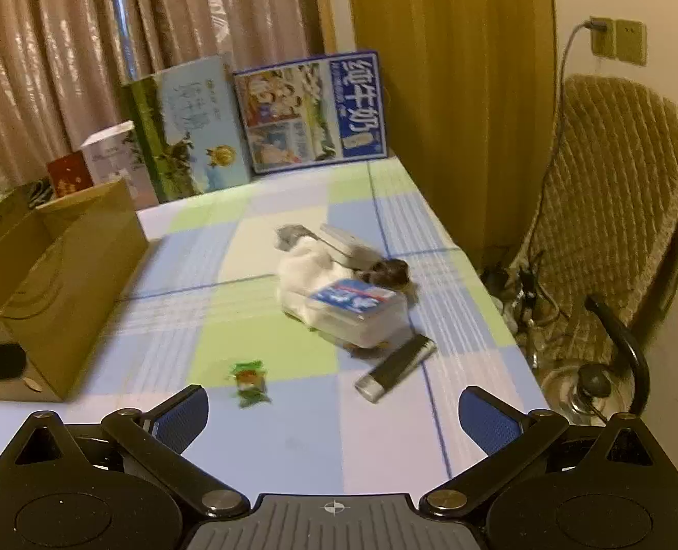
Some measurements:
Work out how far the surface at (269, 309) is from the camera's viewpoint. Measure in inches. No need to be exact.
17
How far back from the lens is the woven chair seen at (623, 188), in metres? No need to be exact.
0.57
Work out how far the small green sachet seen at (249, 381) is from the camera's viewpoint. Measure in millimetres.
320
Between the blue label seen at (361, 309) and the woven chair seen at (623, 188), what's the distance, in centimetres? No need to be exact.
61
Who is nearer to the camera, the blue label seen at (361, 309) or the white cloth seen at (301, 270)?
blue label
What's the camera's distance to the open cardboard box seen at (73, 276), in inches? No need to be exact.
15
